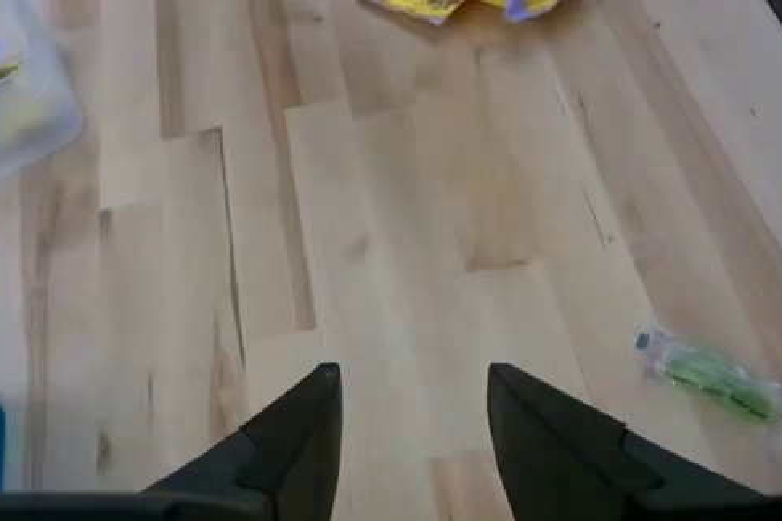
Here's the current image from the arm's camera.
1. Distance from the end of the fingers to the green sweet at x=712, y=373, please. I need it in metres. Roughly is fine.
about 0.22 metres
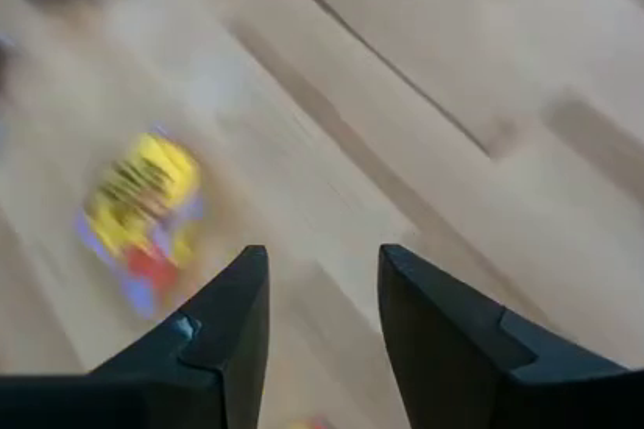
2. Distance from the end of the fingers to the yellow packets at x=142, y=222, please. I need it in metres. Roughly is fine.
about 0.16 metres
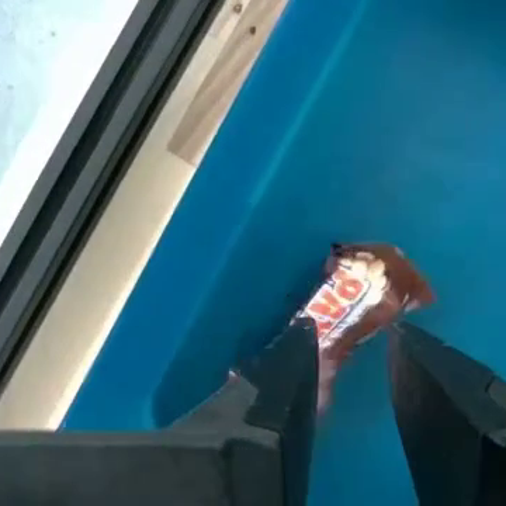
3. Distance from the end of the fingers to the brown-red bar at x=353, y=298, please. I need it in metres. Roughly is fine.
about 0.05 metres
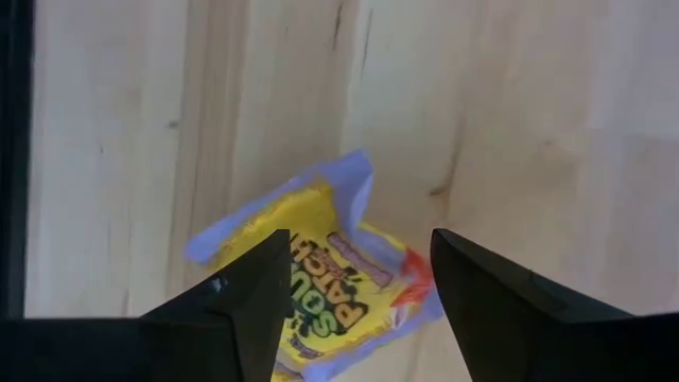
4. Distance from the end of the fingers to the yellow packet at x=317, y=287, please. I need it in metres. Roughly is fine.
about 0.03 metres
